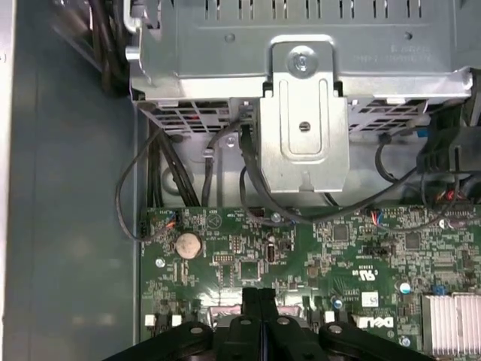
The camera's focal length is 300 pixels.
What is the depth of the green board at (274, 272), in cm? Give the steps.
True size: about 26.7 cm
Edge pixels: (141, 261), (472, 289)
Size in the image = sqrt((472 - 141)^2 + (289 - 261)^2) = 332 px
Depth = focal length * true size / size in the image = 300 * 26.7 / 332 = 24.1 cm
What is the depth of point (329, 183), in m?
0.16
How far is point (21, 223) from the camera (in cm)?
11.5
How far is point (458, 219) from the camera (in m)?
0.24
